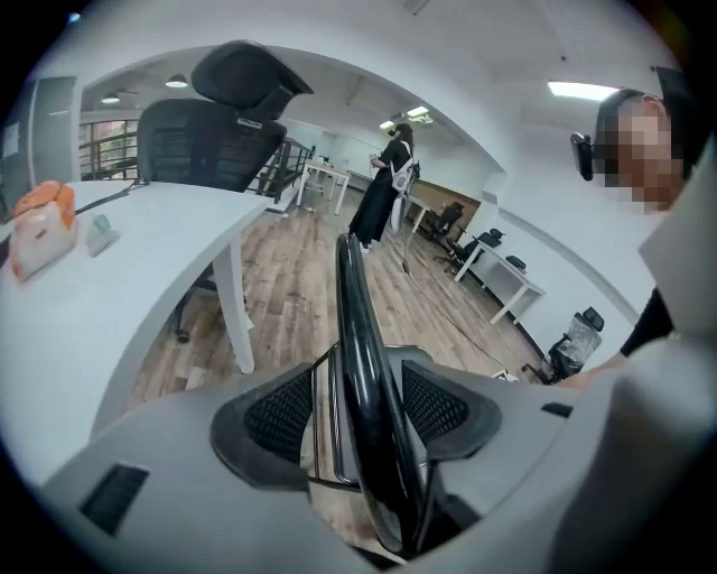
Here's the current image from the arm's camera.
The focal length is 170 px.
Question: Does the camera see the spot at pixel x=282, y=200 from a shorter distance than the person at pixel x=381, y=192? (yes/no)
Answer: No.

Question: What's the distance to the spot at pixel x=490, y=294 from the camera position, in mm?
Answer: 2780 mm.

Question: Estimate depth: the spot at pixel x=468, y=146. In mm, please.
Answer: 3124 mm.

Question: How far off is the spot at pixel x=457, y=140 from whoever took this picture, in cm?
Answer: 336.5 cm.

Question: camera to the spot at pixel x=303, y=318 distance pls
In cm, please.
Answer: 105.1 cm.

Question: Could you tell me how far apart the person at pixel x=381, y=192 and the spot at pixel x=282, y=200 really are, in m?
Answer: 1.693 m.

